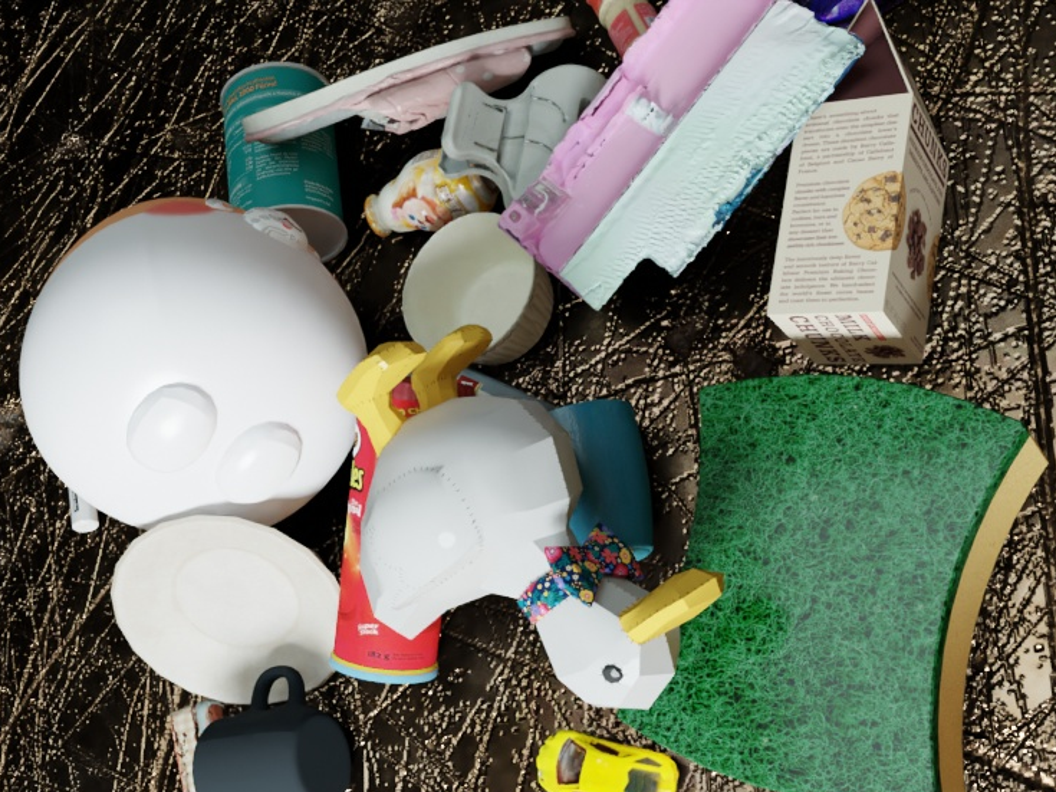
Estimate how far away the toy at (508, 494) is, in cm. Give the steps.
Edges: (344, 381), (652, 707)
Physical span across the line of sight ≈ 28.2 cm
Span in the image = √((652 - 344)² + (707 - 381)²) = 448 px
Focal length ≈ 1320 px
Distance from the camera = focal length × physical span / span in the image = 1320 × 28.2 / 448 = 83.1 cm
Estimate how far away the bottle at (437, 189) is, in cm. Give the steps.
Edges: (366, 221), (486, 178)
Physical span across the line of sight ≈ 10.3 cm
Span in the image = √((486 - 366)² + (221 - 178)²) = 127 px
Distance from the camera = focal length × physical span / span in the image = 1320 × 10.3 / 127 = 107.1 cm
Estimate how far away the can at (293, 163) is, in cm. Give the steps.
Edges: (298, 63), (324, 261)
Physical span across the line of sight ≈ 17.2 cm
Span in the image = √((324 - 298)² + (261 - 63)²) = 200 px
Distance from the camera = focal length × physical span / span in the image = 1320 × 17.2 / 200 = 113.5 cm
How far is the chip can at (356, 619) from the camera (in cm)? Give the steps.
Edges: (408, 378), (383, 684)
Physical span across the line of sight ≈ 22.3 cm
Span in the image = √((408 - 383)² + (684 - 378)²) = 307 px
Distance from the camera = focal length × physical span / span in the image = 1320 × 22.3 / 307 = 95.9 cm
